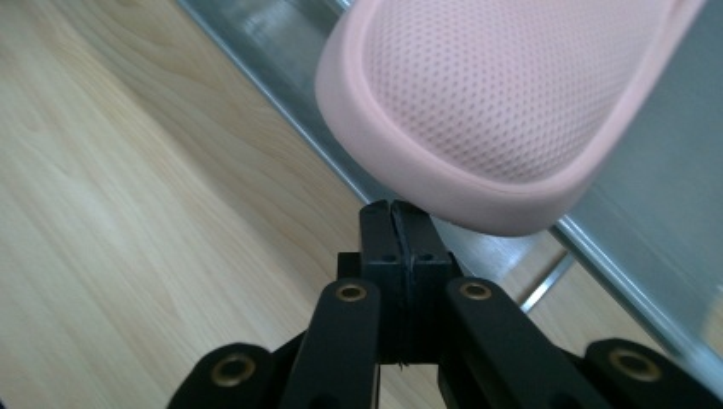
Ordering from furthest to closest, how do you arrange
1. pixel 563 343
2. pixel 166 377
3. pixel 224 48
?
1. pixel 224 48
2. pixel 563 343
3. pixel 166 377

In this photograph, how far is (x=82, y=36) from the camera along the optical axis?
0.32 metres

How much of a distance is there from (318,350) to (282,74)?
31.5 centimetres

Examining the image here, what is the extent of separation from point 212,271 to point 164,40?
0.21 meters

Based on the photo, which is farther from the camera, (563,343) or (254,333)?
(563,343)

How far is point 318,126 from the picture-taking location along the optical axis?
1.054 ft

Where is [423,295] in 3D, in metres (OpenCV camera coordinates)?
(0.014, 0.020, 0.081)

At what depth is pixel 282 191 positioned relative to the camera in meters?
0.31

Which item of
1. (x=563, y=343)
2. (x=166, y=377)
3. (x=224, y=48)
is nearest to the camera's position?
(x=166, y=377)

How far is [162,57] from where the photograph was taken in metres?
0.33

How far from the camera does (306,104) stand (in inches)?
12.87

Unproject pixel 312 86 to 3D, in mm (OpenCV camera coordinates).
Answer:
(-43, -106, 332)

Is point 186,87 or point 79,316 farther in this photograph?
point 186,87

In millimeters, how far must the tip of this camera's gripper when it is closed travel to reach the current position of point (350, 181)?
202

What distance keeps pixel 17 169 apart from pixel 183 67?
15.3 cm

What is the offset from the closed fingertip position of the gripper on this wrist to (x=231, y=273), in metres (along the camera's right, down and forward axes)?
(-0.111, 0.048, 0.180)

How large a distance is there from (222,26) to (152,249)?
207mm

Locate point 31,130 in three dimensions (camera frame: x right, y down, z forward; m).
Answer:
(-0.271, -0.061, 0.303)

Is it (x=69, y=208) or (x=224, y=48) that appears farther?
(x=224, y=48)

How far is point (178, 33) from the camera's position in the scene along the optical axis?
33.3cm

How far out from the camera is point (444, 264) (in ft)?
0.26

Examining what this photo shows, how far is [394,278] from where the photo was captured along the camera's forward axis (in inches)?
3.17

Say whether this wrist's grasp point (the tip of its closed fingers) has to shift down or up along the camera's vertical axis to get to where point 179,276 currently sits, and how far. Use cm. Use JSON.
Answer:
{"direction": "down", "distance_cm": 5.0}

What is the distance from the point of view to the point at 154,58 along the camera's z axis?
0.33 metres

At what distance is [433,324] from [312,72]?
0.979ft

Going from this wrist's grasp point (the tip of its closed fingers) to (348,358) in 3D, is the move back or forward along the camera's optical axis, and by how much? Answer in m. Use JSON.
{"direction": "back", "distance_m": 0.057}
